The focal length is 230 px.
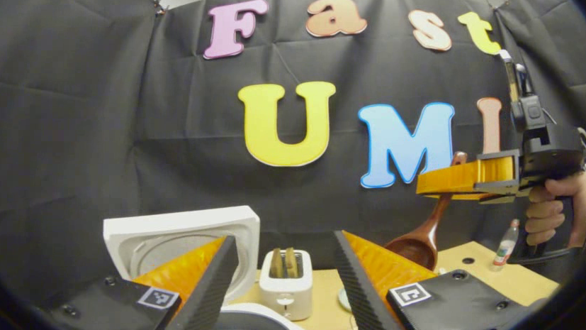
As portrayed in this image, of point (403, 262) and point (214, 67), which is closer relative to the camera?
point (403, 262)

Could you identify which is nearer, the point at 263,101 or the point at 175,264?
the point at 175,264

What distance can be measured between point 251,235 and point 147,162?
0.709 metres

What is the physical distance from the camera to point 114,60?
2.102 feet

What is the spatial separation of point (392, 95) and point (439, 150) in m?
0.287

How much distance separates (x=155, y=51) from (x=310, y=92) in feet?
2.630

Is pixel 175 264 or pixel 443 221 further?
pixel 443 221

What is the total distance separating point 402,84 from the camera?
0.712 metres

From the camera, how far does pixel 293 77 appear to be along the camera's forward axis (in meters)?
0.781

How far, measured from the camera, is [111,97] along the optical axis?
26.41 inches

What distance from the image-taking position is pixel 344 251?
12.7 centimetres

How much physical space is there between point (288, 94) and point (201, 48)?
1.552 ft

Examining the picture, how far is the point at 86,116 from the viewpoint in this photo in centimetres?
56.2

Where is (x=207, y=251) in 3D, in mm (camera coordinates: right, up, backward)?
(-52, -64, -127)

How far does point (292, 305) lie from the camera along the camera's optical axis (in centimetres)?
50.1

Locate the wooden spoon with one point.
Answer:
(424, 238)

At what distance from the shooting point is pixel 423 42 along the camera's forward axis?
67.3 centimetres

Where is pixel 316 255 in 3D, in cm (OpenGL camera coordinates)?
(9.5, -40.4, -82.7)
